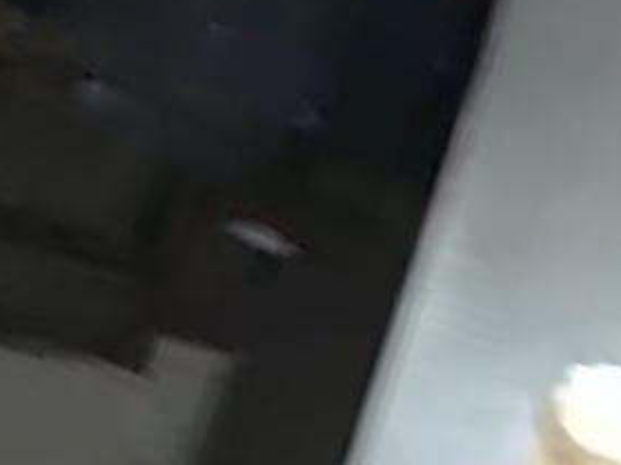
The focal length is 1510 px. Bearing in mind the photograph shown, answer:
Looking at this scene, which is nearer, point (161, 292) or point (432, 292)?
point (432, 292)

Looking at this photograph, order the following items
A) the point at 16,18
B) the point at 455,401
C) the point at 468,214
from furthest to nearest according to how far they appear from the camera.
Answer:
the point at 16,18 > the point at 468,214 > the point at 455,401

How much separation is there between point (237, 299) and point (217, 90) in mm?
200

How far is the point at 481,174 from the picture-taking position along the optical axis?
92.7 centimetres

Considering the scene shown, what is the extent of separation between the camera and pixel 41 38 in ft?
4.55

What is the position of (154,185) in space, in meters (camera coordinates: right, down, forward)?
(-0.149, -0.045, 1.434)

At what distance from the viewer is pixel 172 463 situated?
1.43m

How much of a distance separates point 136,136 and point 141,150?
14 mm

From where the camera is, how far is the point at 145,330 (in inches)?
56.87

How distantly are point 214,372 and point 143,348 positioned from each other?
0.241 feet

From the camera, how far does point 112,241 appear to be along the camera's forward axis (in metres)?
1.44

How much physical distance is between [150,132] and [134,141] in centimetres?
1.7

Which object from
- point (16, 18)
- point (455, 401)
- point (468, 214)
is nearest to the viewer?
point (455, 401)

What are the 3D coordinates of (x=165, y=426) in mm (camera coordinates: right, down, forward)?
(-139, 186, 1437)

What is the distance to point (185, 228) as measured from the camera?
56.60 inches

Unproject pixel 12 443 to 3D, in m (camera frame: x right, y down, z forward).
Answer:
(-0.289, 0.205, 1.437)

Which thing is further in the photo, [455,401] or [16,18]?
[16,18]

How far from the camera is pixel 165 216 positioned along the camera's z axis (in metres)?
1.44

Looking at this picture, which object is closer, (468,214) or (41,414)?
(468,214)

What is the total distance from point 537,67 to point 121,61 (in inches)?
22.15

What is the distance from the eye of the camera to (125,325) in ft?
4.75

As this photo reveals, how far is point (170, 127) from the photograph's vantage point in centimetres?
142.3

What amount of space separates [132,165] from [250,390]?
24.2 centimetres
